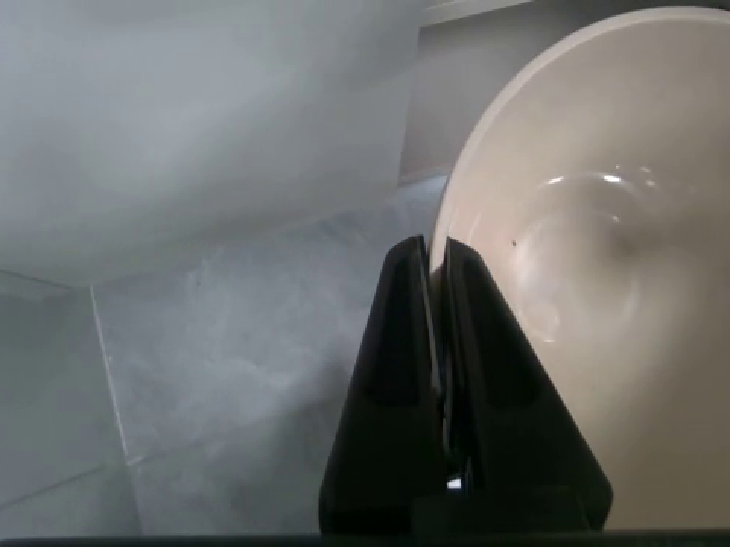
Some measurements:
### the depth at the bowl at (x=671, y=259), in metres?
0.170

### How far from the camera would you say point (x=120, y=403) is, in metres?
0.673

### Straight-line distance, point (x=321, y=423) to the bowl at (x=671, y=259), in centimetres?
57.2

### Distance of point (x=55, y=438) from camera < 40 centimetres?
no

